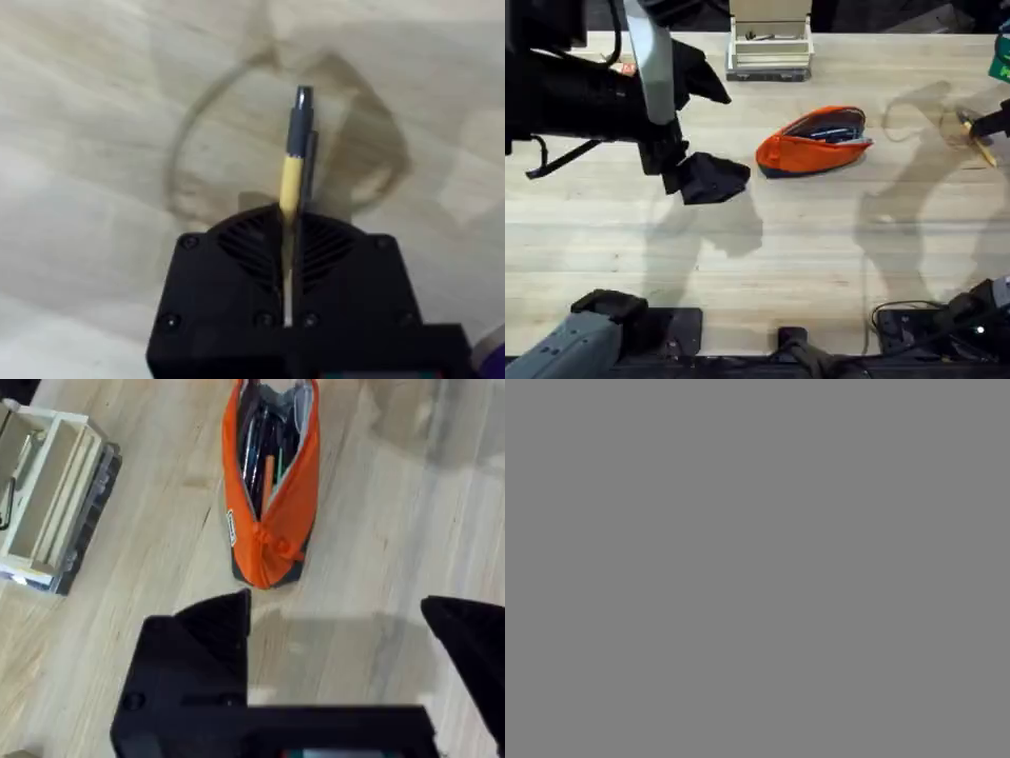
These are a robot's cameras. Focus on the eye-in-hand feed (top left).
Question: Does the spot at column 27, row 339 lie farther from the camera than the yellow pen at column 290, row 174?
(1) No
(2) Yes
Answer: 2

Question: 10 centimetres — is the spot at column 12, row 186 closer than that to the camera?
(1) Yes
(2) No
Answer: 2

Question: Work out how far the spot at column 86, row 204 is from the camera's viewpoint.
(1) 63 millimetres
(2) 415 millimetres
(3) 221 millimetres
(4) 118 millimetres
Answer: 3

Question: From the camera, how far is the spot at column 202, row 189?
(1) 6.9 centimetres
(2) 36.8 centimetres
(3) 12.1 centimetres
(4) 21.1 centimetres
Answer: 4

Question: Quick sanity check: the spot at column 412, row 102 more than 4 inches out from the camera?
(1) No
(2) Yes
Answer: 2

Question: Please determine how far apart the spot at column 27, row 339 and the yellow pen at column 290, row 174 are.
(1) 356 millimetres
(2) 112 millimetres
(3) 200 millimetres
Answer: 3

